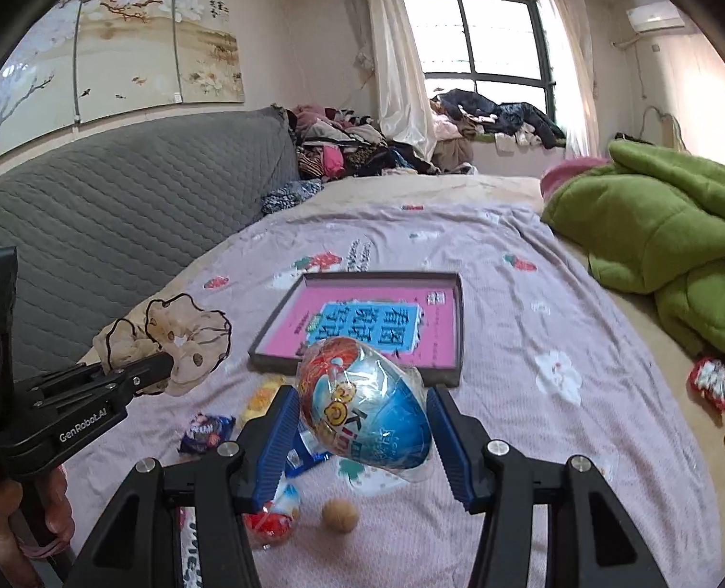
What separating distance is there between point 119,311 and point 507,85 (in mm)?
3789

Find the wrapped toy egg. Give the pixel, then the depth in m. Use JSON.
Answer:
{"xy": [367, 401], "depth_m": 0.102}

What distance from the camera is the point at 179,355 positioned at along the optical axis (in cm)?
18.6

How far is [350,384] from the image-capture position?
0.108m

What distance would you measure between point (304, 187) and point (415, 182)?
0.572 m

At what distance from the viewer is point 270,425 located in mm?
83

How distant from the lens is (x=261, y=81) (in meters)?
1.652

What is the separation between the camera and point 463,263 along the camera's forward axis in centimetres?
58.0

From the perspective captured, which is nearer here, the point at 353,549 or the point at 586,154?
the point at 353,549

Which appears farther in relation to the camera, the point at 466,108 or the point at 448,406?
the point at 466,108

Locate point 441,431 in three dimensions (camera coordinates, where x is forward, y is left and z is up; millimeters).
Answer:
(87, -26, -45)

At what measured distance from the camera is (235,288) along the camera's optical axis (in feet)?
2.099

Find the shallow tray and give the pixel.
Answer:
(456, 316)

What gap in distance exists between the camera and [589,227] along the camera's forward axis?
0.536m

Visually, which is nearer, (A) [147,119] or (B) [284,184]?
(A) [147,119]

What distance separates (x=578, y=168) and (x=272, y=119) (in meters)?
1.672

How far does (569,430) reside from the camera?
0.774 feet

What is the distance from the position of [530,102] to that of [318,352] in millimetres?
3738

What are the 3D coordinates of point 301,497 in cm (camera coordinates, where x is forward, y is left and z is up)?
(22.7, 5.9, -19.3)
